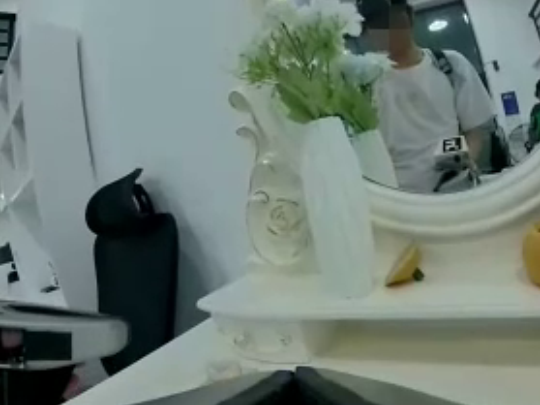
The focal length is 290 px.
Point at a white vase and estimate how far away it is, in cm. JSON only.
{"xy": [337, 208], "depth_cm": 32.4}
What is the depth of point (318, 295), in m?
0.373
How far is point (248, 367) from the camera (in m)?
0.392
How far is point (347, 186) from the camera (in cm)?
31.8
